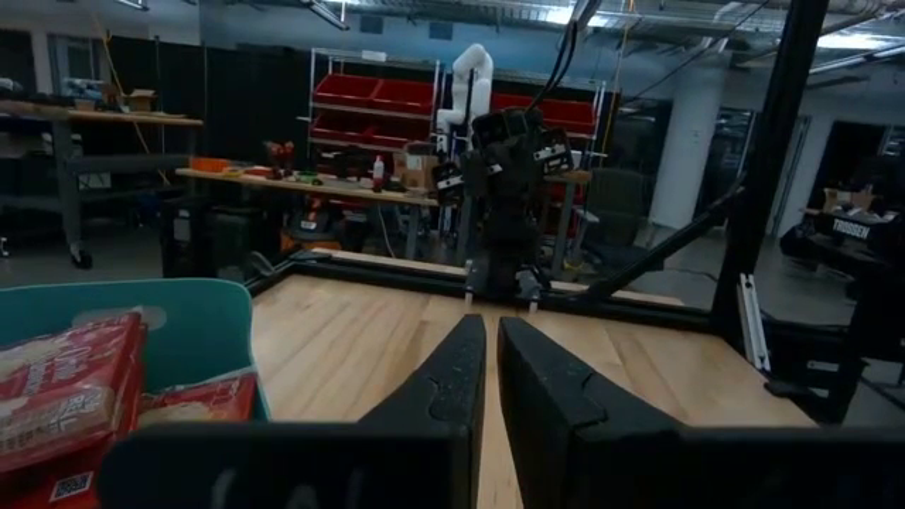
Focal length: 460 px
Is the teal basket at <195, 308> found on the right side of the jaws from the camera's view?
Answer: No.
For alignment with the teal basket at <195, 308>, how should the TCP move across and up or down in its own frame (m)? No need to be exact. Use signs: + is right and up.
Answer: -0.23, -0.12
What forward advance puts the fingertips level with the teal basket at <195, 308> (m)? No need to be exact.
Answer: 0.25
